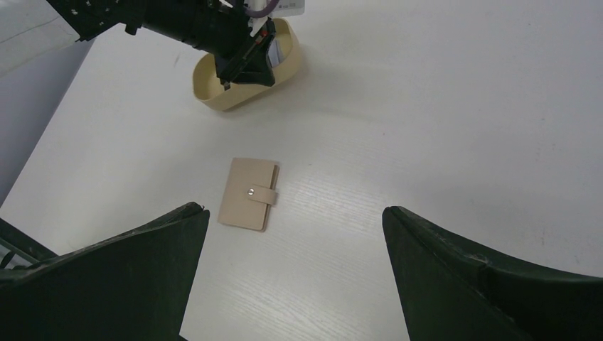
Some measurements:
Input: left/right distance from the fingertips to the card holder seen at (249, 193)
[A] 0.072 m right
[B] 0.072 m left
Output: [B] 0.072 m left
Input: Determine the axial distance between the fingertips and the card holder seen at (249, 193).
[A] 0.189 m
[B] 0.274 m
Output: [A] 0.189 m
